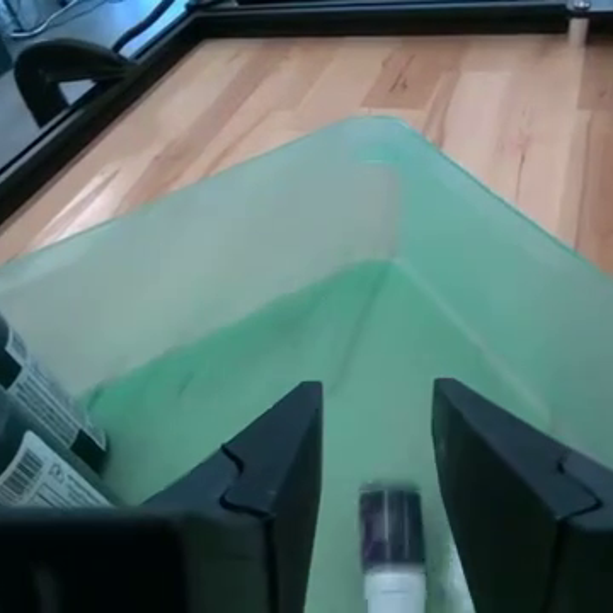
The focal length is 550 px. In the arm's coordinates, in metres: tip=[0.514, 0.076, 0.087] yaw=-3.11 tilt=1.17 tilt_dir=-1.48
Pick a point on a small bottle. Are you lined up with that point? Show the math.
Small bottle: pixel (389, 544)
Where the gripper would land if lowered vertically: (401, 546)
Error right in the picture ≈ -0.003 m
Error up in the picture ≈ 0.001 m
Picture right, in the arm's axes = (cos(yaw), sin(yaw)) = (cos(-3.11), sin(-3.11)) = (-1.000, -0.032)
Picture up, in the arm's axes = (-sin(yaw), cos(yaw)) = (0.032, -1.000)
Move = error right * picture right + error up * picture up = -0.003 * (-1.000, -0.032) + 0.001 * (0.032, -1.000) = (0.003, -0.001) m
New position = tip + move = (0.514, 0.076) + (0.003, -0.001) = (0.517, 0.075) m
Length of the move = sqrt(0.003^2 + (-0.001)^2) = 0.003 m
Lined up (within 0.02 m)? 0.003 < 0.02, so yes
